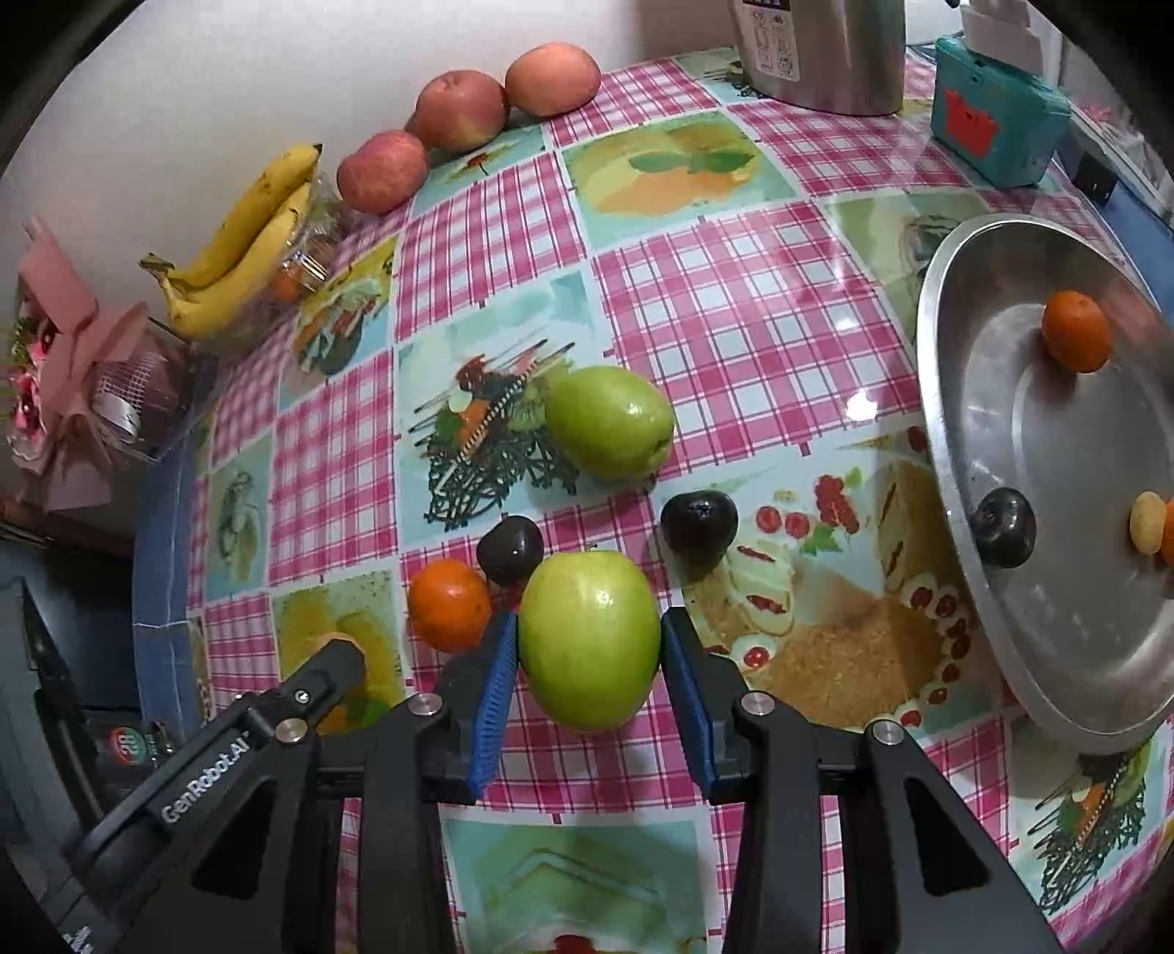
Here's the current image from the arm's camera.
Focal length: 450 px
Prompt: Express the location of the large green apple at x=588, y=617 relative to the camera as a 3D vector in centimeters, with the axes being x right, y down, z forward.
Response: 0.1, 2.5, 9.7

